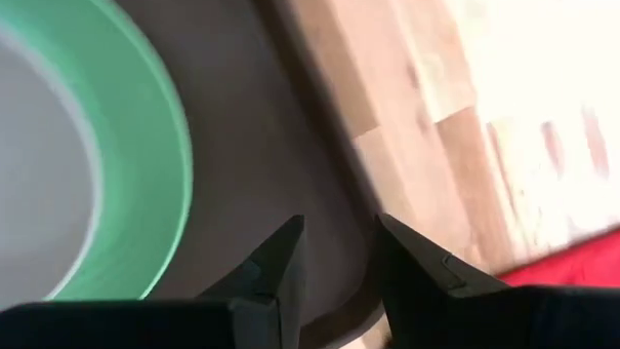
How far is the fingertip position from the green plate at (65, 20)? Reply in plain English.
Distance from the claw tips to the green plate at (65, 20) is estimated at 207 mm.
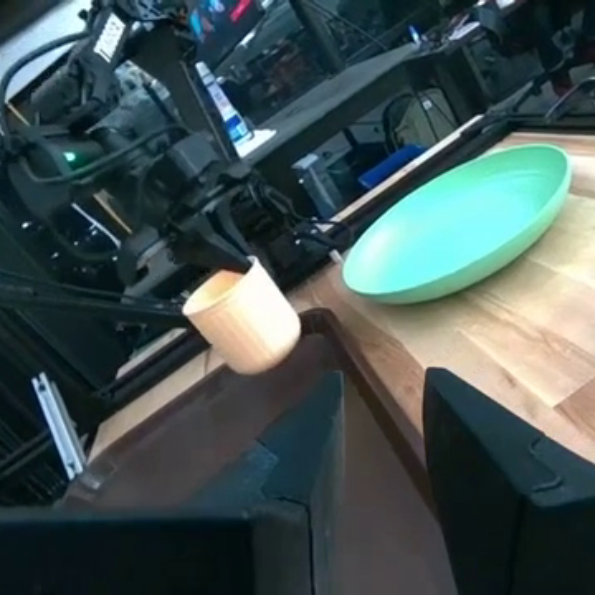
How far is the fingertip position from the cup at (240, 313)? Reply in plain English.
Distance from the claw tips to the cup at (240, 313) is estimated at 382 mm.
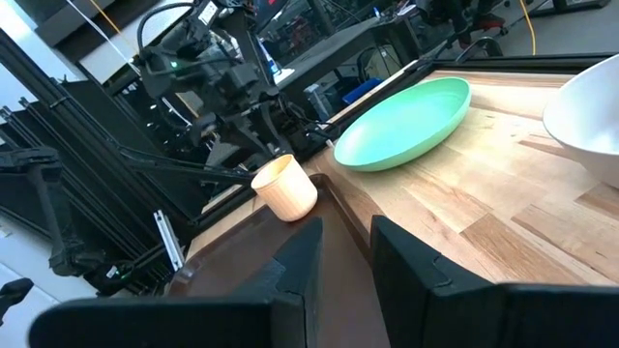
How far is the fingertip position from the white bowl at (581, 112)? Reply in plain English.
Distance from the claw tips to the white bowl at (581, 112) is estimated at 326 mm.
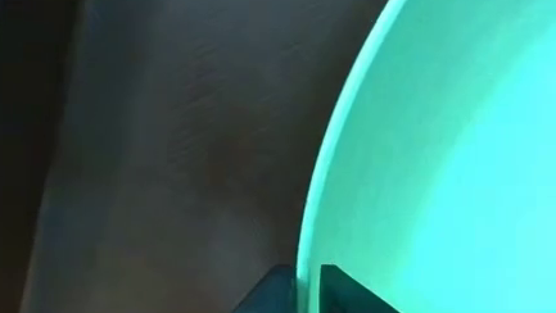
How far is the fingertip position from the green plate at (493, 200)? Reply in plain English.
Distance from the claw tips to the green plate at (493, 200) is estimated at 67 mm.
